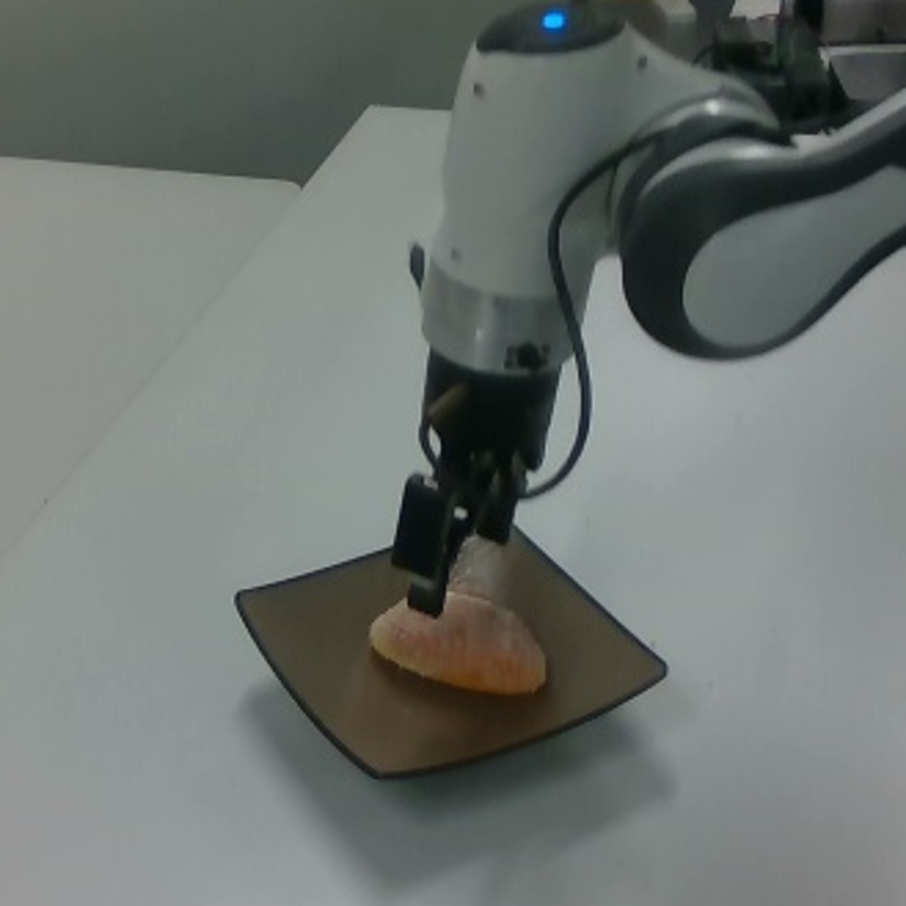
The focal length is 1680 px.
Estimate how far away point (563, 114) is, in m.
0.81
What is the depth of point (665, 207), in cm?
77.5
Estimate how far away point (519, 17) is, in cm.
82.7
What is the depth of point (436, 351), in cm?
93.4
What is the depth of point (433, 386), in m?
0.94
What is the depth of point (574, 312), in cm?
88.8
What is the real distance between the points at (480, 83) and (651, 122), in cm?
9.0
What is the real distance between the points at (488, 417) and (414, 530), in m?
0.08
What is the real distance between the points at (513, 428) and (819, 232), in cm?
21.5
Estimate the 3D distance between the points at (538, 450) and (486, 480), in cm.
8.8
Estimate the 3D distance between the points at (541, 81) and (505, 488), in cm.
30.2
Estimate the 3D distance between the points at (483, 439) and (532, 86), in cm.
20.4
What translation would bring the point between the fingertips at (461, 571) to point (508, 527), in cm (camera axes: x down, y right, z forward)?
-2.8, 3.1, 1.8
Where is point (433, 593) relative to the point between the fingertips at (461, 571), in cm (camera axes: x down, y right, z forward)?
1.3, -2.2, -5.2
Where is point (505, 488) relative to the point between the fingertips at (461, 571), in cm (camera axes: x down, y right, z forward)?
-5.1, 2.8, 0.5
